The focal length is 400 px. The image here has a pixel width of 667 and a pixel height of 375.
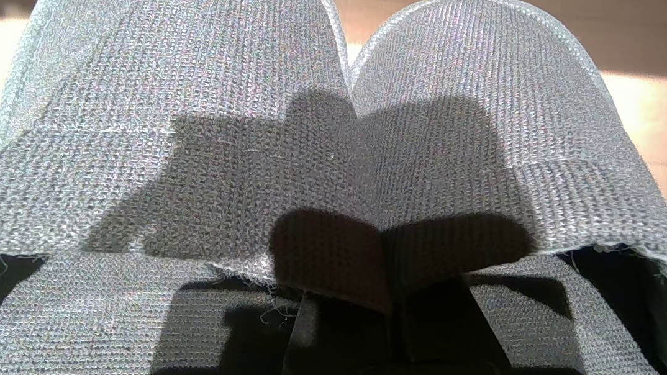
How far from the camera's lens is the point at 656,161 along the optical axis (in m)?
0.555

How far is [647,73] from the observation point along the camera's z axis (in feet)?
1.807

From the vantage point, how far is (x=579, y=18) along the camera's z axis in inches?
21.62

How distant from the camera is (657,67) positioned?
55.0cm

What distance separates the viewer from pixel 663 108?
1.812 feet

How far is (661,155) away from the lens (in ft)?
1.818
